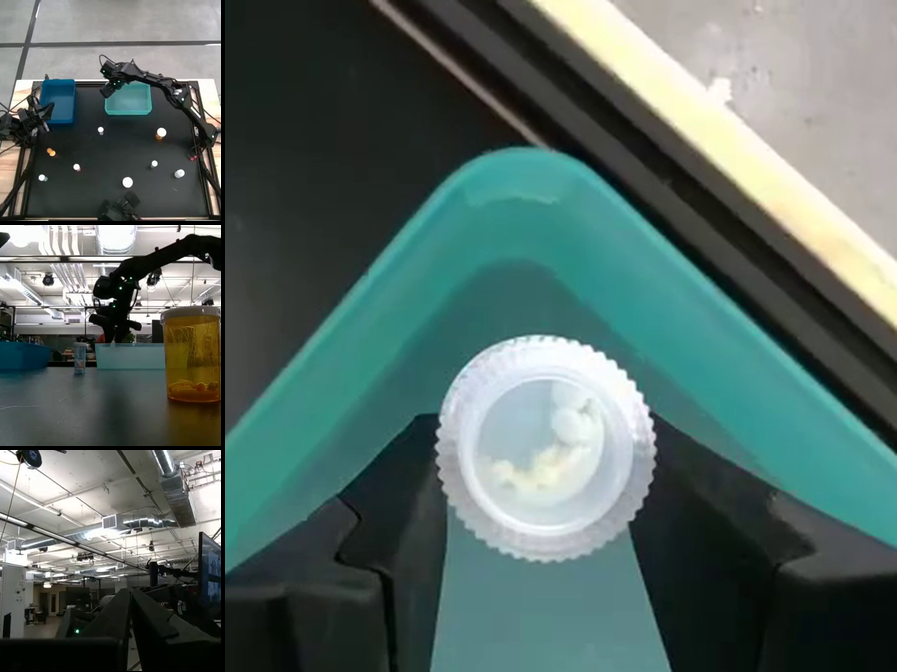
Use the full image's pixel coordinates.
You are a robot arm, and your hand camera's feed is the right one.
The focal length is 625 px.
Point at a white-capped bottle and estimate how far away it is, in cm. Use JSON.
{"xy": [545, 446], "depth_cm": 9.6}
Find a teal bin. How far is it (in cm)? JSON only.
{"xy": [511, 228], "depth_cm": 15.8}
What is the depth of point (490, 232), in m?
0.156
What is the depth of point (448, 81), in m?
0.176
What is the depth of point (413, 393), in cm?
17.4
